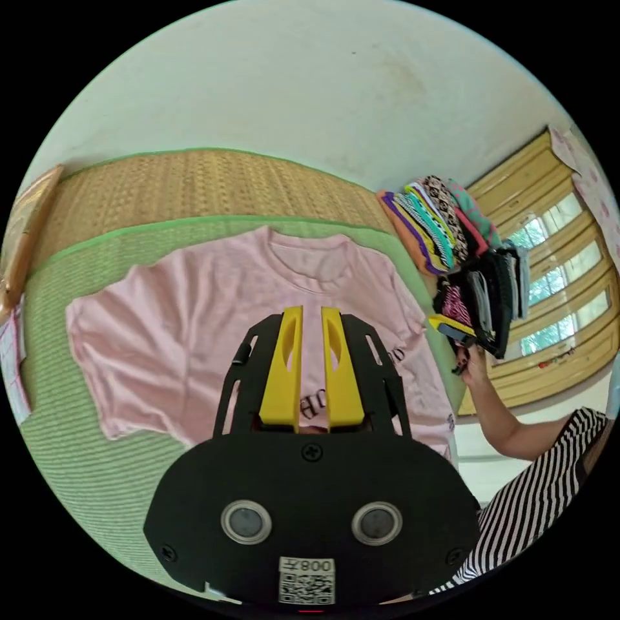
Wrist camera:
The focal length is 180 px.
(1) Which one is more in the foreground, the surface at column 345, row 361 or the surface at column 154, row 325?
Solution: the surface at column 345, row 361
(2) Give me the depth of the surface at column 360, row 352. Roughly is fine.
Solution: 9 cm
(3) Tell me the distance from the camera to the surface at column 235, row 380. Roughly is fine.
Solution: 7 cm
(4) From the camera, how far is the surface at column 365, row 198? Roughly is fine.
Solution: 57 cm
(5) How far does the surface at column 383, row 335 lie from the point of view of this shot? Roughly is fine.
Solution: 35 cm
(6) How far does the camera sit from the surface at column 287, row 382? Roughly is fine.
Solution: 7 cm
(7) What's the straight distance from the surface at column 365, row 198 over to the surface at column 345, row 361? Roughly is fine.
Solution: 69 cm
